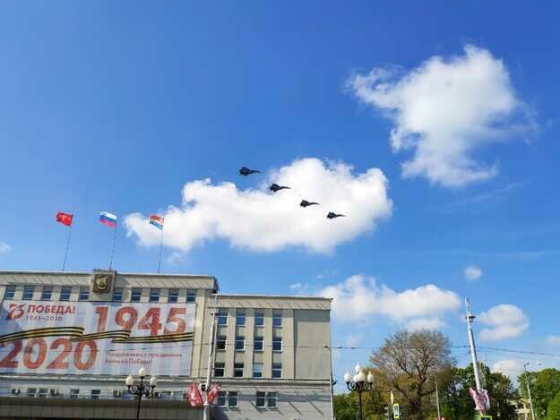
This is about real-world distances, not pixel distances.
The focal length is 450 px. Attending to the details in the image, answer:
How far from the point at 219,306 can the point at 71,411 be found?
17296mm

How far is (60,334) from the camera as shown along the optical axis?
4778cm

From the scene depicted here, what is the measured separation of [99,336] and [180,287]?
9879 mm

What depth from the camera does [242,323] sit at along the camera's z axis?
164ft

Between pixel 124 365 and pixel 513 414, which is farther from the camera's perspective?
pixel 513 414

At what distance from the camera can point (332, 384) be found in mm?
46496

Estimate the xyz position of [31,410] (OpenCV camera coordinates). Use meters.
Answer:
(-22.96, 18.61, 41.29)

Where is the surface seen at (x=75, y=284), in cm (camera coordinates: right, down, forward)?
(-2275, 834, 4993)

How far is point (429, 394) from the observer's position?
55.7 meters

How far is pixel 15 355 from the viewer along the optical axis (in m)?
46.5

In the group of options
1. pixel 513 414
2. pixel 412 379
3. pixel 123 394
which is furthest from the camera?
pixel 513 414

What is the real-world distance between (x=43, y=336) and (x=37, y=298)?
4.30 m

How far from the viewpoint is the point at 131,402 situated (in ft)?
138

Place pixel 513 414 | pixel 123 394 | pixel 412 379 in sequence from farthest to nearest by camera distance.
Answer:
pixel 513 414, pixel 412 379, pixel 123 394

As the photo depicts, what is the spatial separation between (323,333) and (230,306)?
35.1ft

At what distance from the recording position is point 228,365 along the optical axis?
48.0 metres

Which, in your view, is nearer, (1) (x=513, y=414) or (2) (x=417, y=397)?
(2) (x=417, y=397)

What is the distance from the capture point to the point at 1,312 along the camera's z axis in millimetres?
48108

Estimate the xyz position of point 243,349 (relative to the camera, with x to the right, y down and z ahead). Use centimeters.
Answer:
(-398, 1514, 4885)

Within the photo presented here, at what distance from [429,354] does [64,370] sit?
41308 mm

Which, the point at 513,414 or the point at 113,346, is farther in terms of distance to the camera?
the point at 513,414

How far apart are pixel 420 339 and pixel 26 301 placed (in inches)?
1813

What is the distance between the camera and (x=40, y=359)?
153ft
